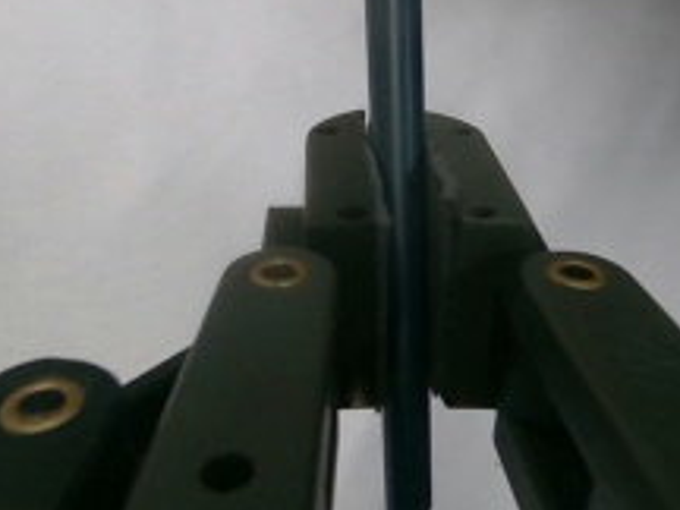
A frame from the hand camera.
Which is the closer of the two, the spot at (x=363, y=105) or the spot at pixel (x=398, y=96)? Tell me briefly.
It's the spot at pixel (x=398, y=96).

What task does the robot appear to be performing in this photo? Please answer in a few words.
Gripping an object

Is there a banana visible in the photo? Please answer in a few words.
No, there is not.

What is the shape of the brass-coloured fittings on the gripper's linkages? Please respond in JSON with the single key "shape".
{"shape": "ring"}

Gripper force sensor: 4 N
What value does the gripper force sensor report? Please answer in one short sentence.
The gripper force sensor reports 4 N.

